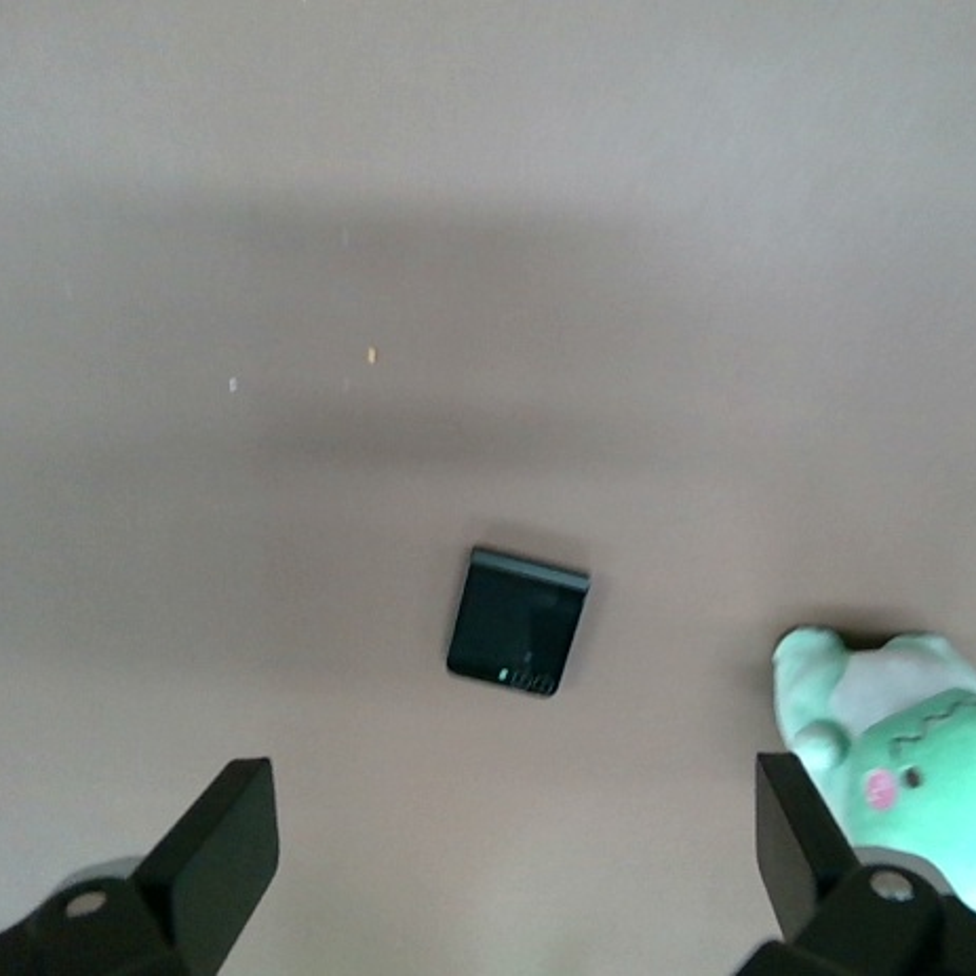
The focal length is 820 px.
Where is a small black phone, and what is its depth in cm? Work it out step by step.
Pixel: (517, 620)
Edge pixels: (458, 608), (575, 637)
Span in the image = sqrt((575 - 458)^2 + (637 - 608)^2) = 121 px
Physical span: about 7.1 cm
Depth = focal length * physical span / span in the image = 820 * 7.1 / 121 = 48.1 cm
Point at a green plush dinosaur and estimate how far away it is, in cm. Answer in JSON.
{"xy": [943, 778], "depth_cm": 33.9}
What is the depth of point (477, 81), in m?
0.398
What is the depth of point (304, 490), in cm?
47.2
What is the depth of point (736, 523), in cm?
47.0
